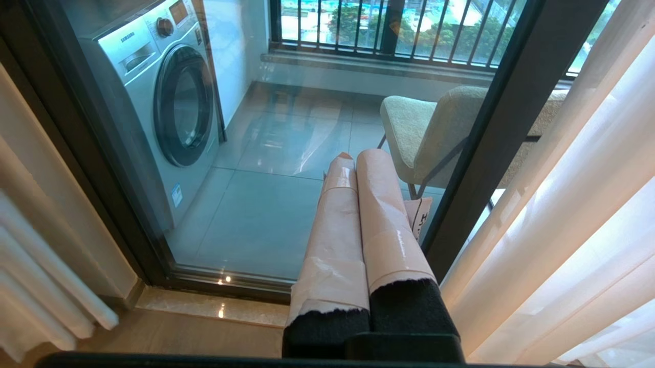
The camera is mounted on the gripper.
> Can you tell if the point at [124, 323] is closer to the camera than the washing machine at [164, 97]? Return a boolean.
False
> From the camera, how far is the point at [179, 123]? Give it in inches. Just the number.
30.8
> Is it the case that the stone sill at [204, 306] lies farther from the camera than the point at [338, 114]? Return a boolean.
True
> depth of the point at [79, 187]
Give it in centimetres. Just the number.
86.3
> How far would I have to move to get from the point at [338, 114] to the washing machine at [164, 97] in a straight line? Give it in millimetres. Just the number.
397
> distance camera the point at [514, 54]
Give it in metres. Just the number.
0.571
